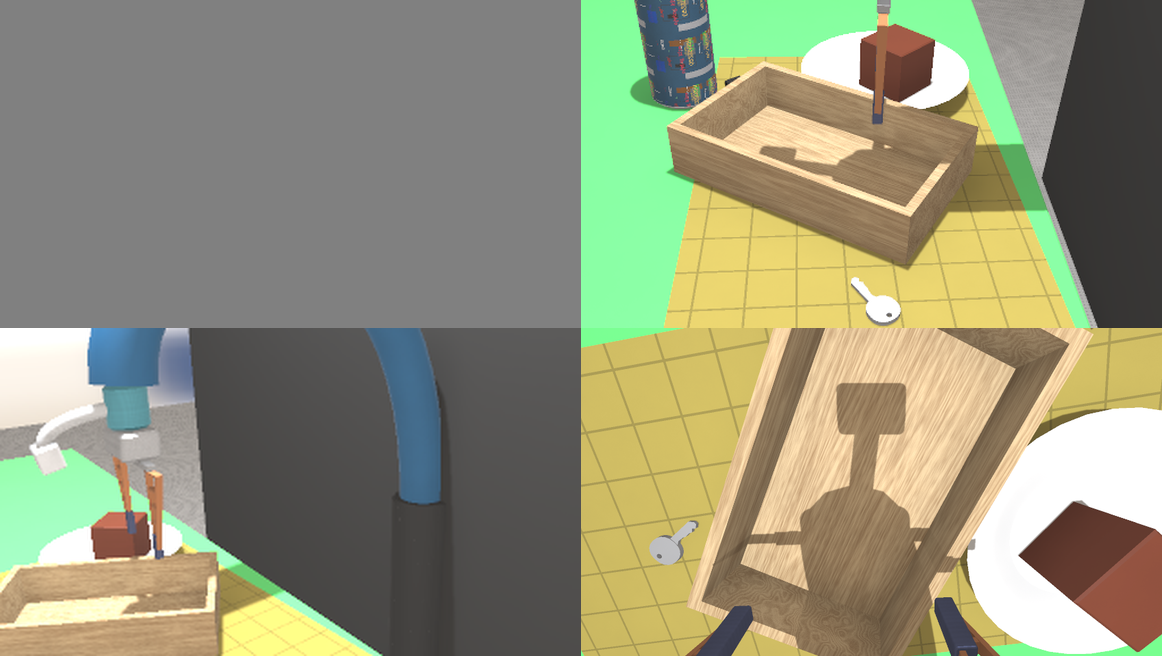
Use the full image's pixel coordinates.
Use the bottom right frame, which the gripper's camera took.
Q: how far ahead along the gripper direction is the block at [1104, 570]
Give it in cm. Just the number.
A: 2.5
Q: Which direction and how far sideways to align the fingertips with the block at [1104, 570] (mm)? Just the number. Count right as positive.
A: 138
